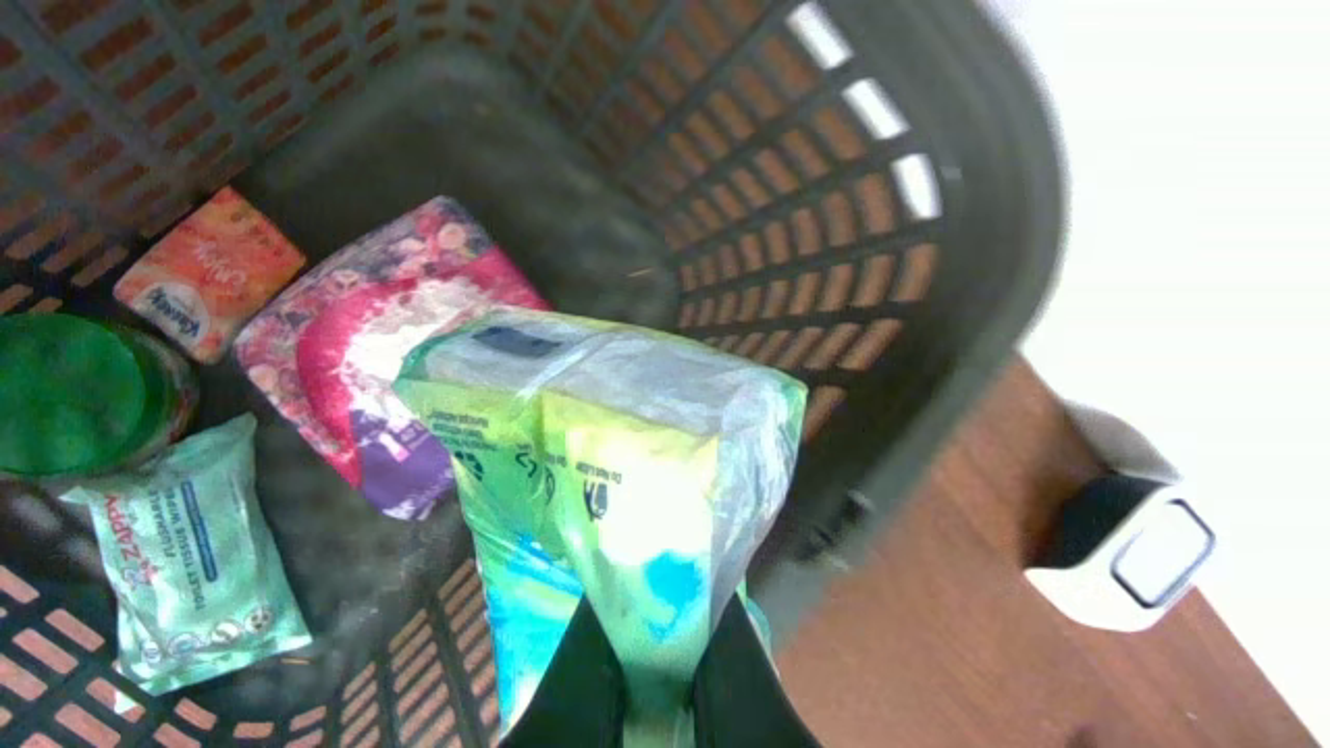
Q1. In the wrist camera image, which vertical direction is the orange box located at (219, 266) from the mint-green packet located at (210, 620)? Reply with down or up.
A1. up

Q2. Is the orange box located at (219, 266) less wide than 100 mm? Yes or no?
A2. Yes.

